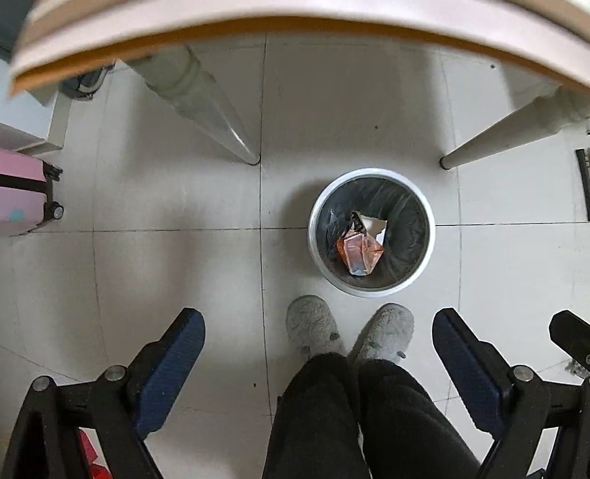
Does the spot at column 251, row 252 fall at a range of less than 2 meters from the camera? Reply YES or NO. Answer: YES
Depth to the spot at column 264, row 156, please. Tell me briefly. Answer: Around 0.819 meters.
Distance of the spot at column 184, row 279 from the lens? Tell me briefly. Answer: It's about 0.815 meters away.
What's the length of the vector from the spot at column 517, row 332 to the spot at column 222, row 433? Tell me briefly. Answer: Straight line: 1.036 meters.
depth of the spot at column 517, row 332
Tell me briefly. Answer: Around 0.795 meters.
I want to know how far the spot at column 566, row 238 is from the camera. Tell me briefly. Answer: I'd say 0.795 meters.
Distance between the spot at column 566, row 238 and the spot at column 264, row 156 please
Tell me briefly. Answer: Best guess: 1.127 meters.
